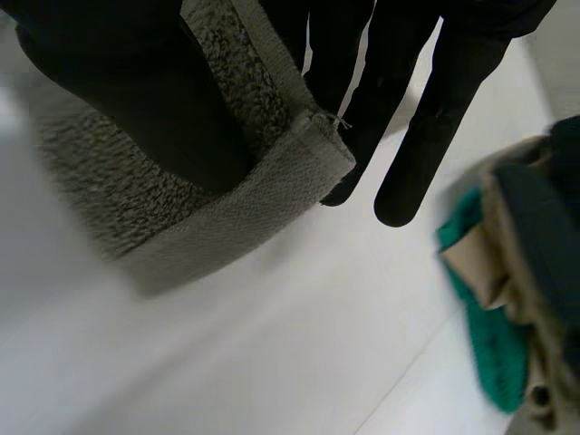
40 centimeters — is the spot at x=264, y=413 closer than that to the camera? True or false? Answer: true
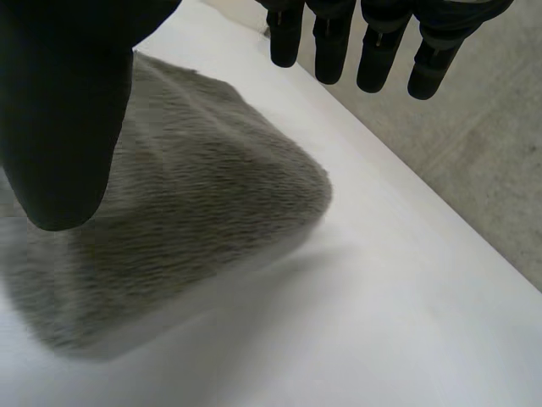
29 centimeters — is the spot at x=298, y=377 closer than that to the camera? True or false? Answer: true
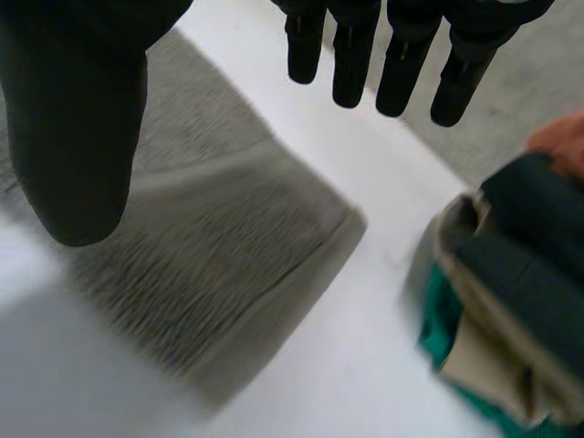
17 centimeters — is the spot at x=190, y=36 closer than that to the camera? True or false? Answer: false
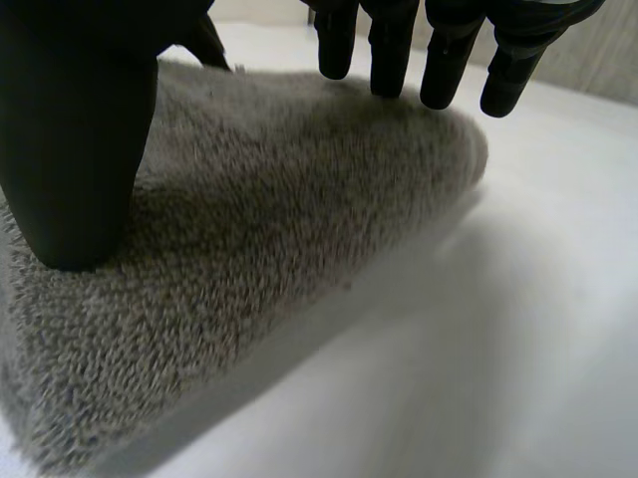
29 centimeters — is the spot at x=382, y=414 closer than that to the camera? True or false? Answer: true
